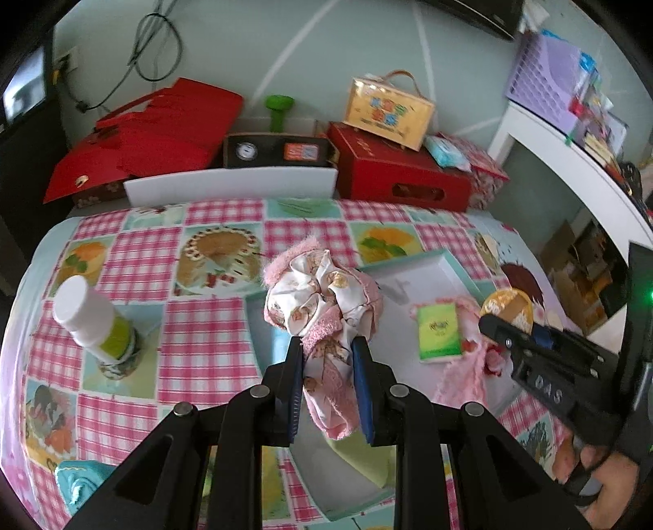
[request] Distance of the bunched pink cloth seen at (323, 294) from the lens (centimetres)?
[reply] 12.4
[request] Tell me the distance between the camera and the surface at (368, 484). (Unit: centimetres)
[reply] 17.5
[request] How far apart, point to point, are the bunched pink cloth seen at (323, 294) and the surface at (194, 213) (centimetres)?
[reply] 31.4
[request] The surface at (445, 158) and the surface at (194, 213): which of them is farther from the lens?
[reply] surface at (445, 158)
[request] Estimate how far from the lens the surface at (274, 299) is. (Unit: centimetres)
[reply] 12.4
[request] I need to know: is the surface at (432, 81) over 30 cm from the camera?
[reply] yes
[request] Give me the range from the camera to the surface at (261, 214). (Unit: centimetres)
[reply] 35.8
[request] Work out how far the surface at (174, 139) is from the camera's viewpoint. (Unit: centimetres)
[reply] 31.4
